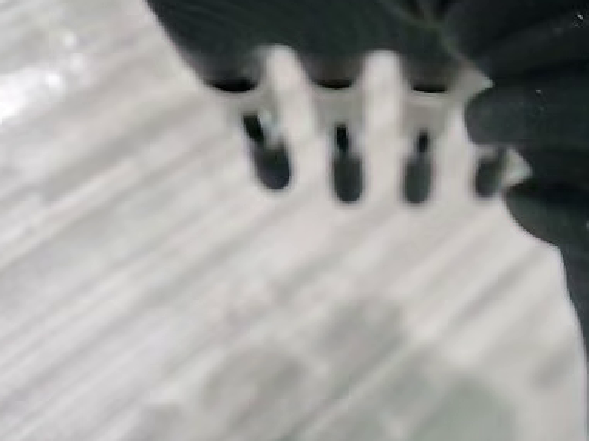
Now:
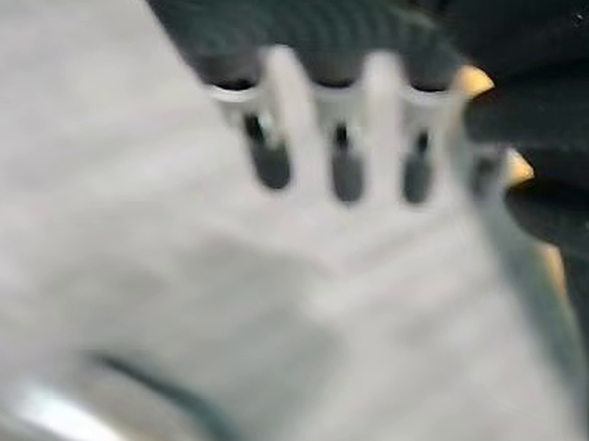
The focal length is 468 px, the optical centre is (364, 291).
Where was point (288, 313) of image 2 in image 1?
[420, 378]
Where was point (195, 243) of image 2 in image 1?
[318, 329]
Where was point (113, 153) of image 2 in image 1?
[231, 265]
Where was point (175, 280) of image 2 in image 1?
[308, 369]
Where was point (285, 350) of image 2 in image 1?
[426, 417]
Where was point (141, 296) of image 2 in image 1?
[281, 391]
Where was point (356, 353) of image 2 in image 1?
[500, 405]
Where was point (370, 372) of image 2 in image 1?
[520, 422]
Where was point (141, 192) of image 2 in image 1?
[261, 294]
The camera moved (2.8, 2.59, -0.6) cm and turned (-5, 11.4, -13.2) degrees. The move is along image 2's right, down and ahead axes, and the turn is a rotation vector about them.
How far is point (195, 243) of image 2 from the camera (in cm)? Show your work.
Same point in image 1: (318, 329)
Lens distortion: small
With the camera's turn undone = (318, 329) rotated by (5, -11.4, 13.2) degrees = (219, 266)
Parallax in x = 219 - 195 = 24 px
Pixels from centre = 219 - 364 = -145 px
Depth = (focal length * move right - pixels from centre * move ahead) / parallax = (468 * 2.8 - (-145) * (-0.6)) / 24 = (1310.4 - 87) / 24 = 1223.4 / 24 = 51.0 cm
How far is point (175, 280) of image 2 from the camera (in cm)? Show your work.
Same point in image 1: (308, 369)
Lens distortion: small
With the camera's turn undone = (308, 369) rotated by (5, -11.4, 13.2) degrees = (199, 304)
Parallax in x = 199 - 175 = 24 px
Pixels from centre = 199 - 364 = -165 px
Depth = (focal length * move right - pixels from centre * move ahead) / parallax = (468 * 2.8 - (-165) * (-0.6)) / 24 = (1310.4 - 99) / 24 = 1211.4 / 24 = 50.5 cm
